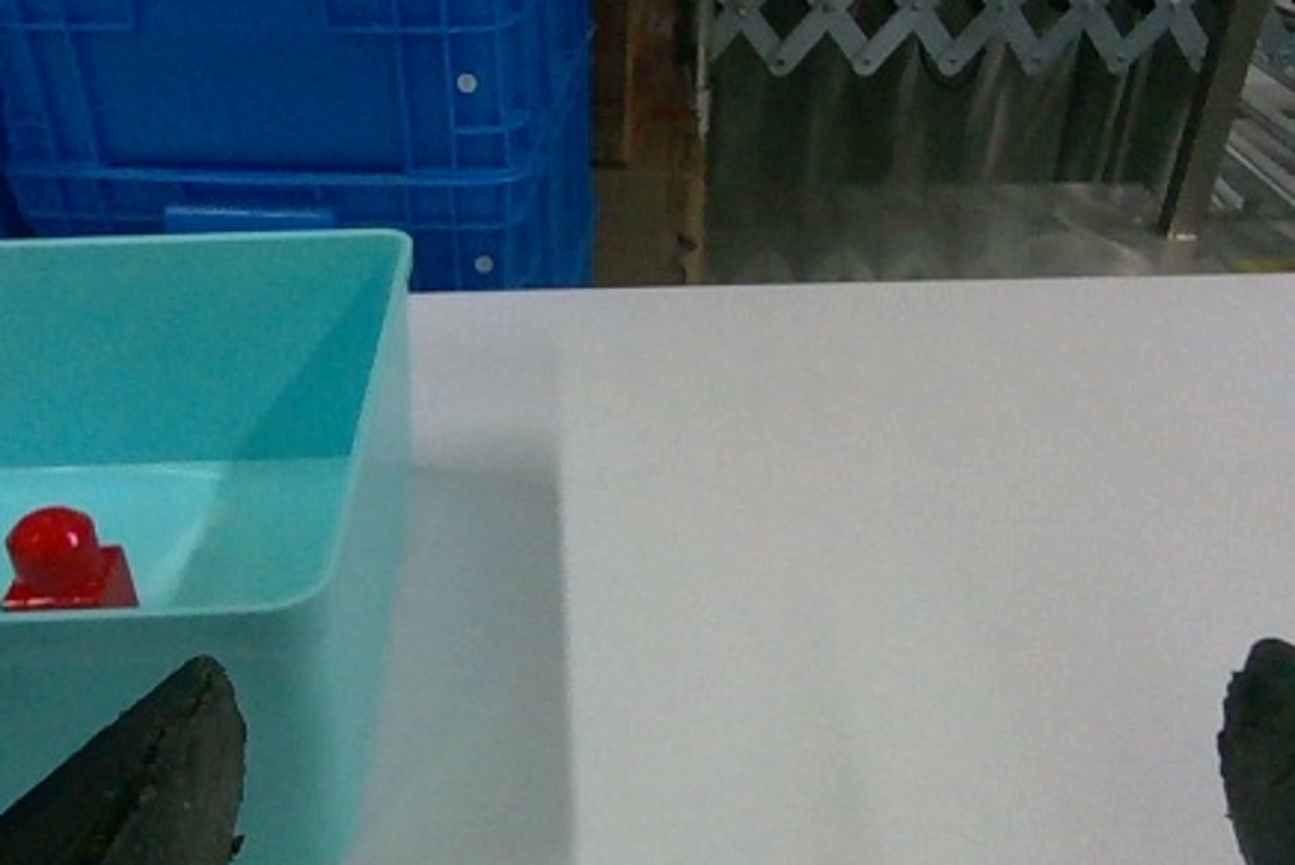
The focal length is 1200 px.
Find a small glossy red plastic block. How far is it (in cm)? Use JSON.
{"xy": [66, 569], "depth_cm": 36.6}
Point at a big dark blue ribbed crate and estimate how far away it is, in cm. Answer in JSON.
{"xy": [328, 16], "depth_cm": 63.1}
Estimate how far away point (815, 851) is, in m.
0.34
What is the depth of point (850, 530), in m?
0.47
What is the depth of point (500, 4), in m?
0.63
